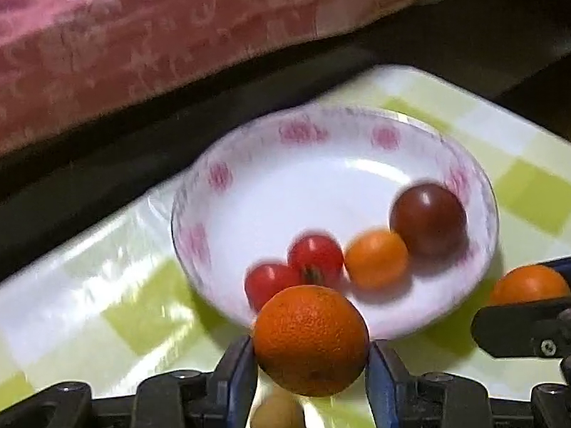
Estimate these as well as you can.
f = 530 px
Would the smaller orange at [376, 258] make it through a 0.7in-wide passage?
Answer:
Nope
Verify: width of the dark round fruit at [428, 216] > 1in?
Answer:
Yep
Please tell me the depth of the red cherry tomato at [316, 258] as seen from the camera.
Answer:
10.5in
